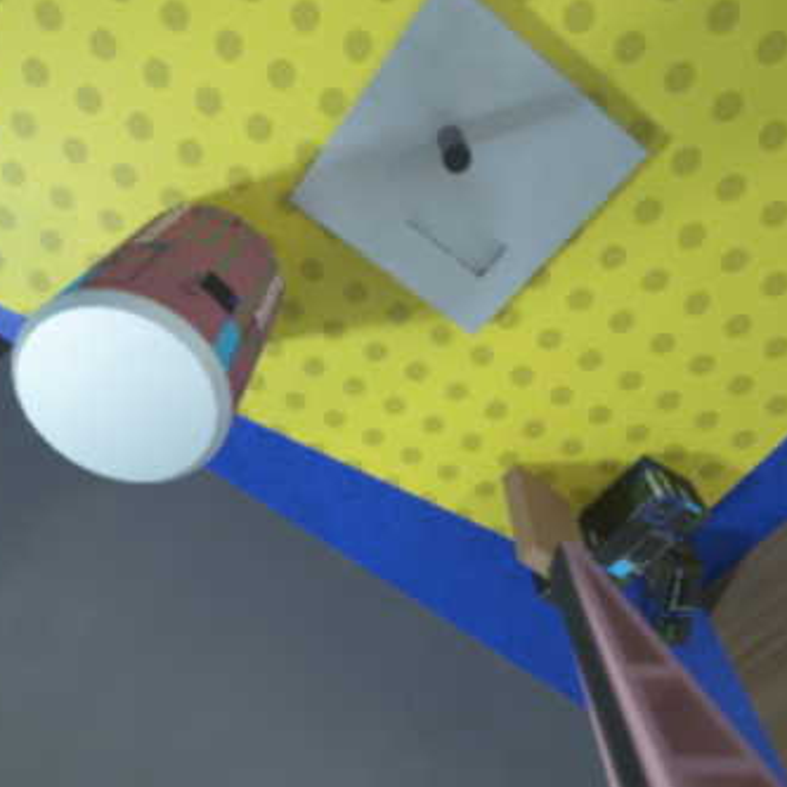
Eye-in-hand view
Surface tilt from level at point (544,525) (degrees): 90
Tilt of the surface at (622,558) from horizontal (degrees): 0
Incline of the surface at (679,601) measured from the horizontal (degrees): 1
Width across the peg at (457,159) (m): 0.010
